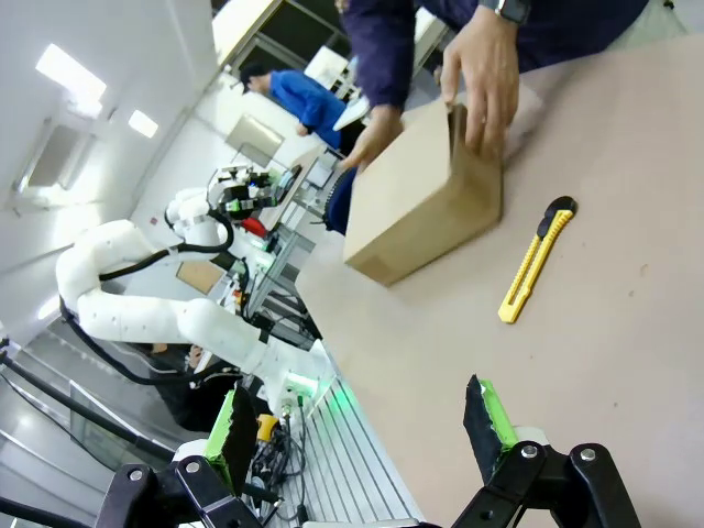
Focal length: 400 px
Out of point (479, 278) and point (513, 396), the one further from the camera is point (479, 278).
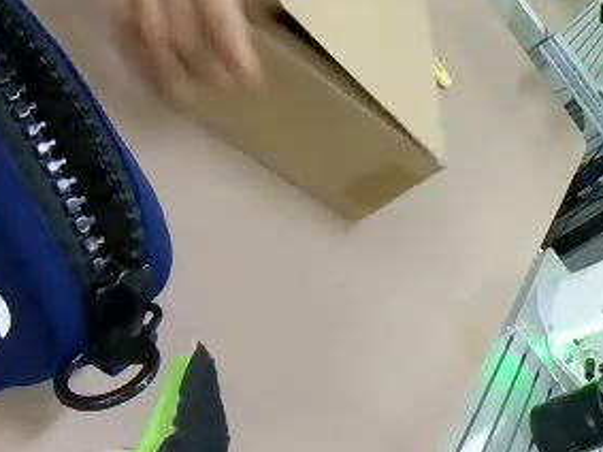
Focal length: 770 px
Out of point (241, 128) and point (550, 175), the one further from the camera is point (550, 175).
